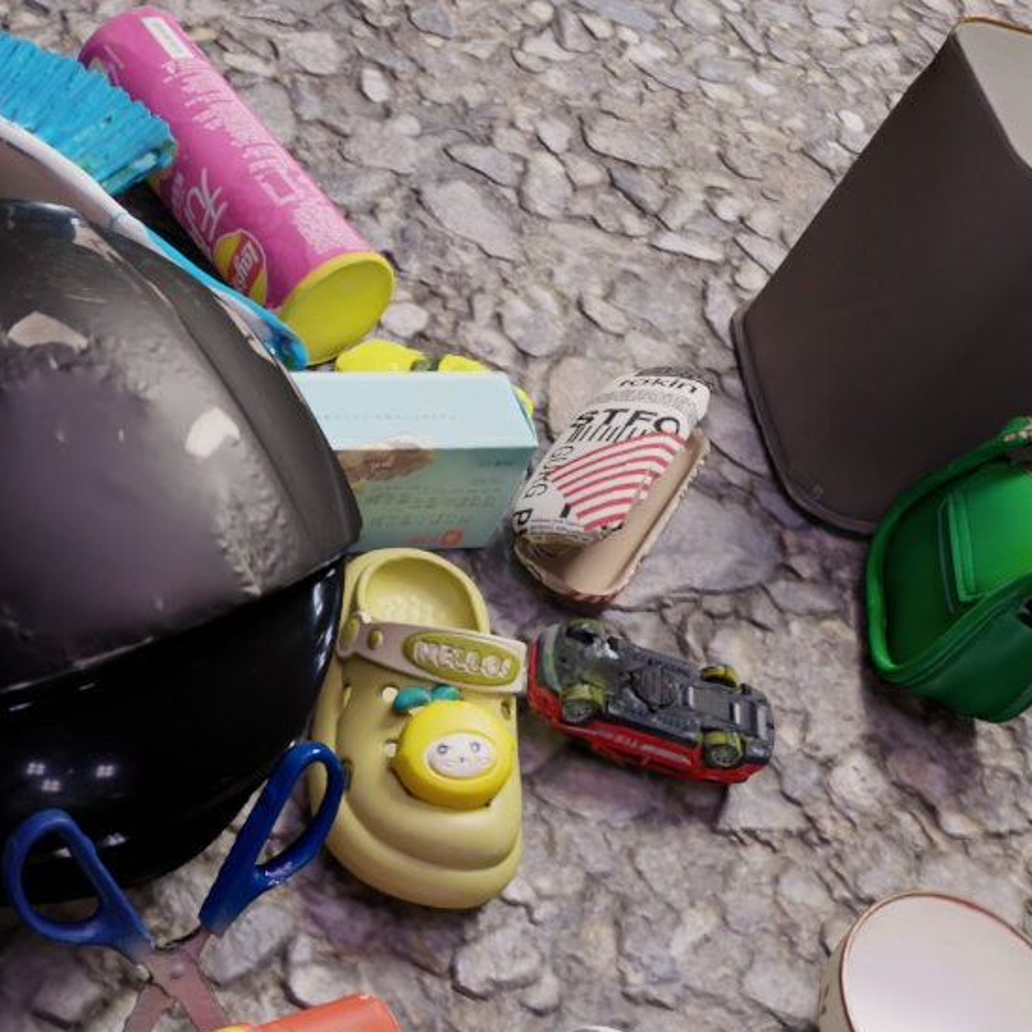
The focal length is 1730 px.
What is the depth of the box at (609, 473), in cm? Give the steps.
Opposite edges: (689, 370), (550, 591)
Physical span across the view ≈ 13.3 cm
Span in pixels = √((689 − 550)² + (591 − 370)²) = 261 px
Depth = focal length × physical span / span in pixels = 1730 × 13.3 / 261 = 88.2 cm
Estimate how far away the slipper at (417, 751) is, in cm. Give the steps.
Opposite edges: (420, 549), (415, 905)
Physical span across the view ≈ 15.1 cm
Span in pixels = √((420 − 415)² + (905 − 549)²) = 356 px
Depth = focal length × physical span / span in pixels = 1730 × 15.1 / 356 = 73.4 cm
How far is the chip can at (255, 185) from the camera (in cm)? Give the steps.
Opposite edges: (95, 31), (364, 336)
Physical span across the view ≈ 21.4 cm
Span in pixels = √((364 − 95)² + (336 − 31)²) = 407 px
Depth = focal length × physical span / span in pixels = 1730 × 21.4 / 407 = 91.0 cm
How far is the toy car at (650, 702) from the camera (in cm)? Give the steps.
Opposite edges: (528, 662), (773, 750)
Physical span across the view ≈ 11.9 cm
Span in pixels = √((773 − 528)² + (750 − 662)²) = 260 px
Depth = focal length × physical span / span in pixels = 1730 × 11.9 / 260 = 79.2 cm
